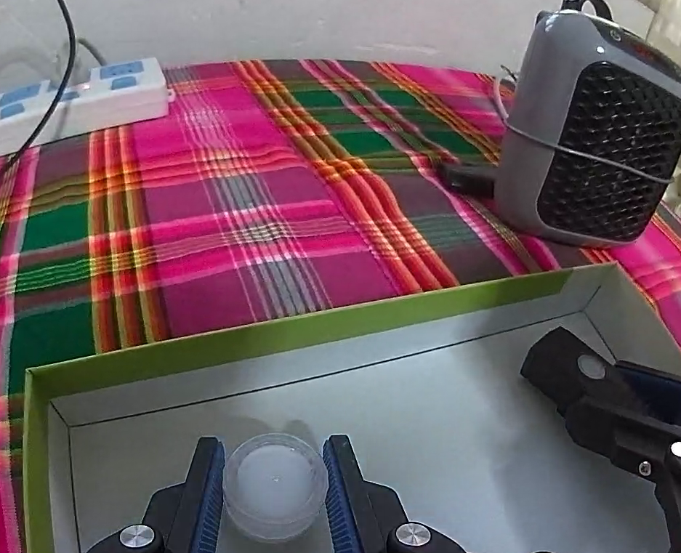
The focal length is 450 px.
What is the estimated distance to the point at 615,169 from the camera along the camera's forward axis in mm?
205

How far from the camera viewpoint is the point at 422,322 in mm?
153

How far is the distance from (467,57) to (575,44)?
37.1 cm

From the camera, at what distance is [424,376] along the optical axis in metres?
0.162

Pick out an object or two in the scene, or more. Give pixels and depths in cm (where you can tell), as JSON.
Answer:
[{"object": "plaid tablecloth", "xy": [200, 220], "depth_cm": 20.6}, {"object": "small round clear container", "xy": [273, 485]}]

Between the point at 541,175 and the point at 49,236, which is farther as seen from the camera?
the point at 541,175

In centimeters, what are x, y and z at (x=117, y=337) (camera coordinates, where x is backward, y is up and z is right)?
(-15.0, -2.1, -8.2)

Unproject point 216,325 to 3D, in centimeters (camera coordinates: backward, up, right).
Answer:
(-16.1, -1.8, -4.6)

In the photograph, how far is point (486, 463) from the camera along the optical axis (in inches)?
5.57

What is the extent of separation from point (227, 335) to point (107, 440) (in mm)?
55

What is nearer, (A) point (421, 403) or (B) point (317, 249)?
(A) point (421, 403)

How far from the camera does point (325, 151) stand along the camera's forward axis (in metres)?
0.274

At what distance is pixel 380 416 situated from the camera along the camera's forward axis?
5.80 inches

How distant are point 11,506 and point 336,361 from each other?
4.75 inches

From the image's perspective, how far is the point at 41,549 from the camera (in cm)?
7.1

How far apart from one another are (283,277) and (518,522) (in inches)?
5.19

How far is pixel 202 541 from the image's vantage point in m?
0.071

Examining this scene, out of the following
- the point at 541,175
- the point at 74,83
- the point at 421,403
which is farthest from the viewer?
the point at 74,83
